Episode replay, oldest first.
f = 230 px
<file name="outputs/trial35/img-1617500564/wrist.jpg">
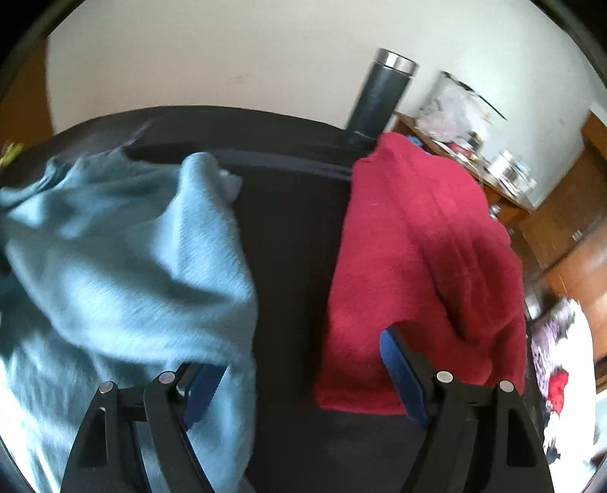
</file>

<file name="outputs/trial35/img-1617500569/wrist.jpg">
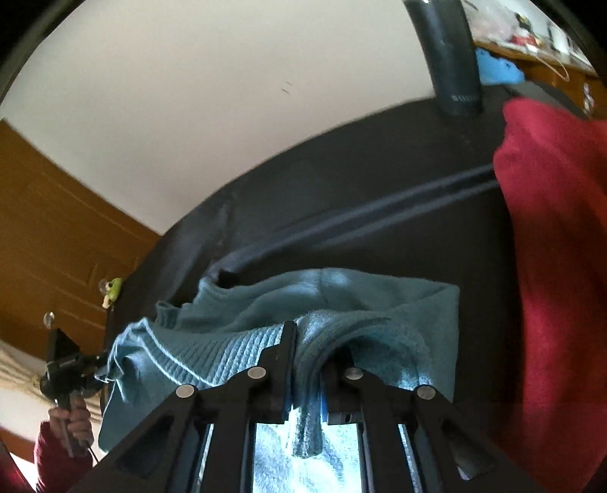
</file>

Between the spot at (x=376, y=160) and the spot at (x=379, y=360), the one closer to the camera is the spot at (x=379, y=360).
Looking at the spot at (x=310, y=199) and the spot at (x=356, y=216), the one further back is the spot at (x=310, y=199).
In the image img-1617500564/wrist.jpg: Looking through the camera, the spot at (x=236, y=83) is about 90cm away.
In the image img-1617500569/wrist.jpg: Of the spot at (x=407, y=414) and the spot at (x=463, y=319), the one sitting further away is the spot at (x=463, y=319).
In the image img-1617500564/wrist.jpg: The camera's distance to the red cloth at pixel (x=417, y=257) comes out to 13cm.
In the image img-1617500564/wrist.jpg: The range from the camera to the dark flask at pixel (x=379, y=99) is 29cm.
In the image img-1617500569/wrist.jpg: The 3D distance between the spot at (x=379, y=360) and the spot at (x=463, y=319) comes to 7cm.
